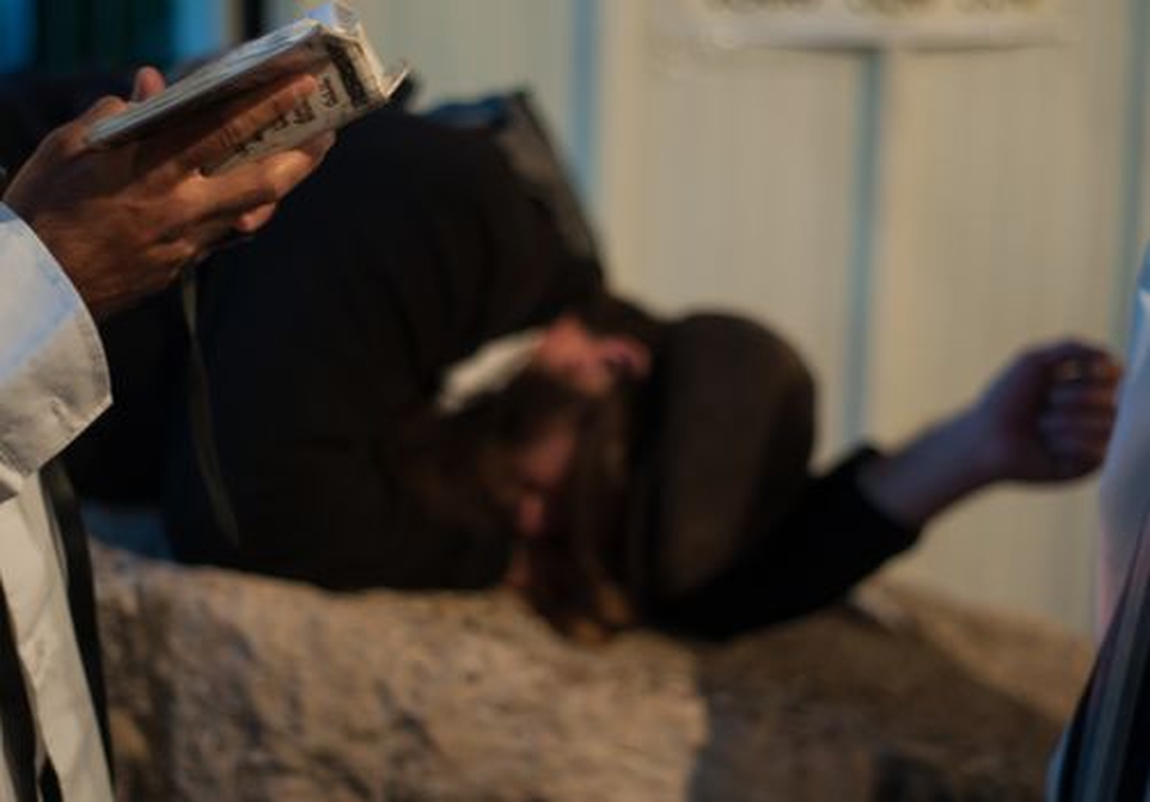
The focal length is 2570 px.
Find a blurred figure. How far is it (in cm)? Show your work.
Position in the image: (564, 429)
Edges: (207, 347), (1087, 470)
Size in the image = sqrt((1087 - 207)**2 + (470 - 347)**2) = 889 px
Actual size ~ 92.0 cm
Distance = focal length * actual size / size in the image = 2570 * 92.0 / 889 = 266.0 cm
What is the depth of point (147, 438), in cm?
264.7
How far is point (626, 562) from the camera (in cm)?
273.5
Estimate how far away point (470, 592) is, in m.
2.62
